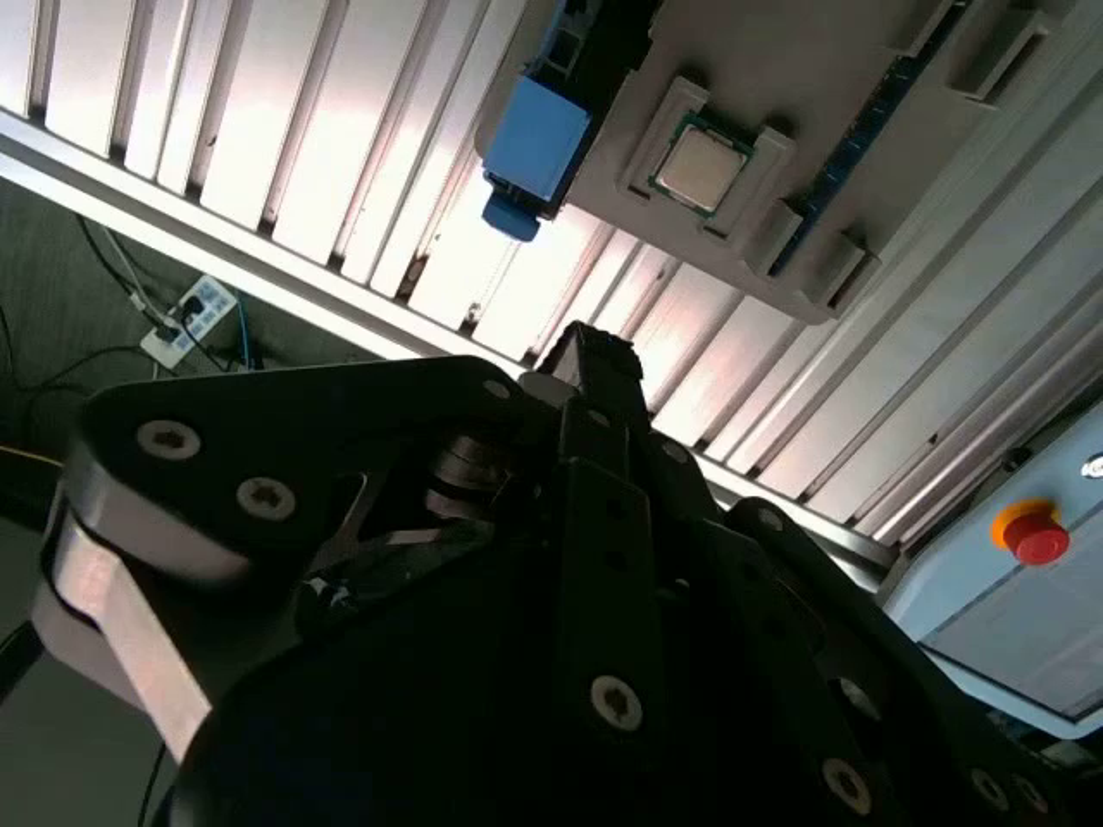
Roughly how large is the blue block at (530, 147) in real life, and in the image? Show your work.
Real size ≈ 2.5 cm
Opposite edges: (513, 183), (557, 95)
Size in the image = sqrt((557 - 513)^2 + (183 - 95)^2) = 98 px
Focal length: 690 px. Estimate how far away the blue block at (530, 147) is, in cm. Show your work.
Distance = focal length * real size / size in the image = 690 * 2.5 / 98 = 17.6 cm
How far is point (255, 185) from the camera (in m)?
0.35
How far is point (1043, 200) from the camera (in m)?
0.34
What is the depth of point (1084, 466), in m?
0.37
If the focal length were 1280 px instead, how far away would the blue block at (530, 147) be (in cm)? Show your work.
Distance = focal length * real size / size in the image = 1280 * 2.5 / 98 = 32.7 cm
